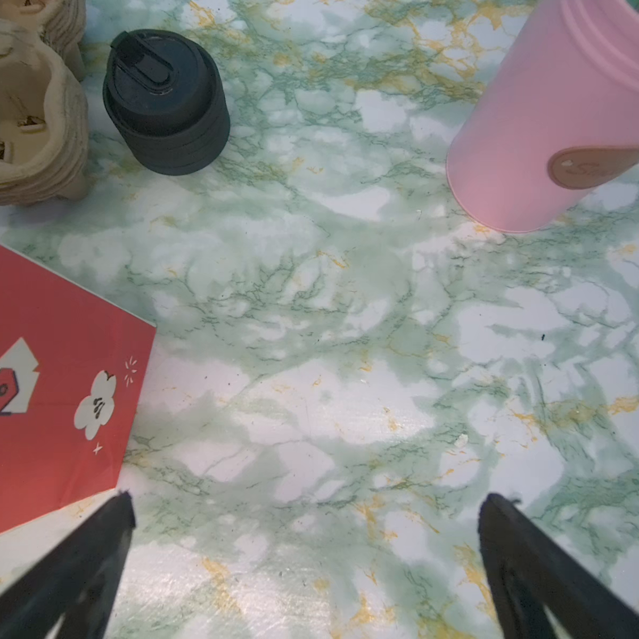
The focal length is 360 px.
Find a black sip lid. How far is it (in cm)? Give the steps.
Location: (163, 94)
Edge pixels: (108, 113), (221, 88)
Size in pixels = √((221 - 108)² + (113 - 88)²) = 116 px
Real size ≈ 8.6 cm
Distance = focal length · real size / size in pixels = 360 · 8.6 / 116 = 26.7 cm
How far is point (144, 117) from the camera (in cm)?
25.3
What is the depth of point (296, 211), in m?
0.295
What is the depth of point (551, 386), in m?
0.266
